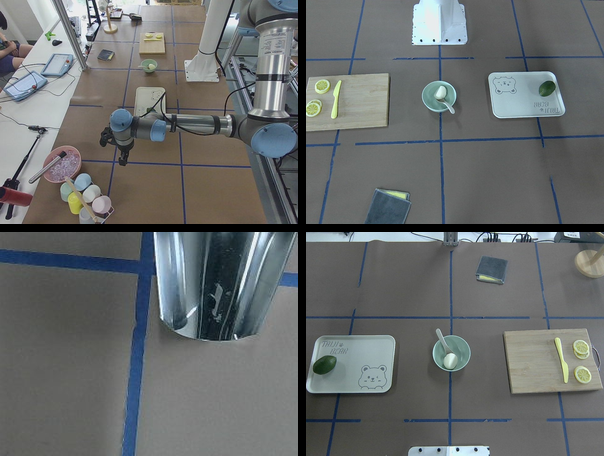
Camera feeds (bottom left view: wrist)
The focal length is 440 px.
I want to know how far point x=188, y=336 is from the camera. Roughly is fine. 32 cm
Looking at this photo, what's the depth of point x=116, y=384? Roughly is fine. 34 cm
At what distance from the camera does point x=278, y=419 appear? Roughly is fine. 33 cm
Looking at this photo, what's the depth of point x=56, y=237? Roughly is fine. 33 cm
For this image, determine the depth of point x=177, y=403. Roughly is fine. 34 cm
